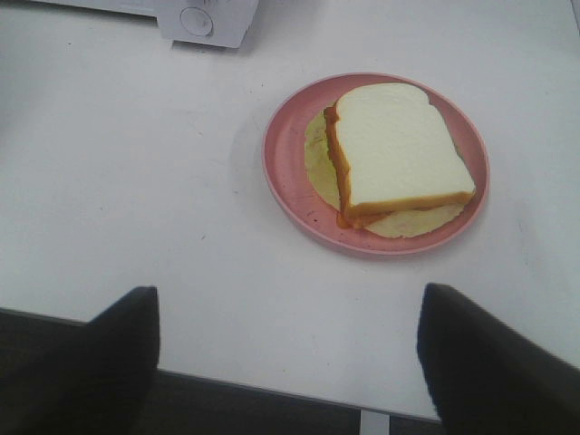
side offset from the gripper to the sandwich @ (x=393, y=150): 97 mm to the right
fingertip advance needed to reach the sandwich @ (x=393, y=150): 282 mm
